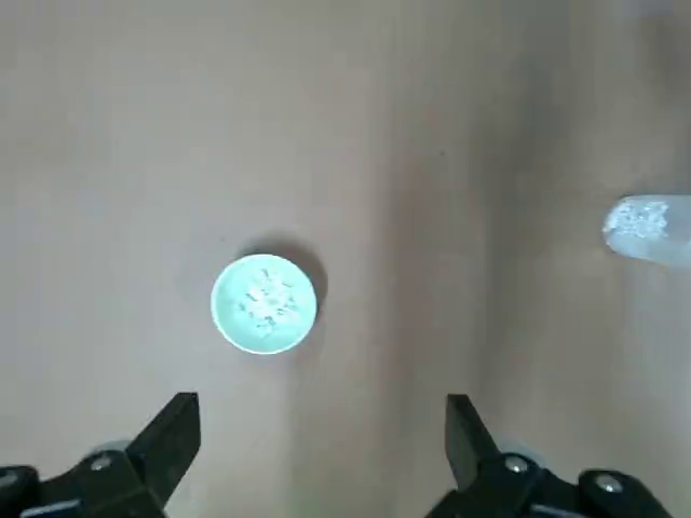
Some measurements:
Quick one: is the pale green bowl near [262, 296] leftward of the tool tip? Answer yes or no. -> Yes
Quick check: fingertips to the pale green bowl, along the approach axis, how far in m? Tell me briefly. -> The pale green bowl: 0.423 m.
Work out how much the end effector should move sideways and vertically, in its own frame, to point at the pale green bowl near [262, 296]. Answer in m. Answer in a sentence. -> Move the gripper 0.116 m left and 0.047 m down.
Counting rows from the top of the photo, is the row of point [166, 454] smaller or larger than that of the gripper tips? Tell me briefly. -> The row number is larger for point [166, 454].
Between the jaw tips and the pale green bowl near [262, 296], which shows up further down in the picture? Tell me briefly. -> The jaw tips are further down in the picture.
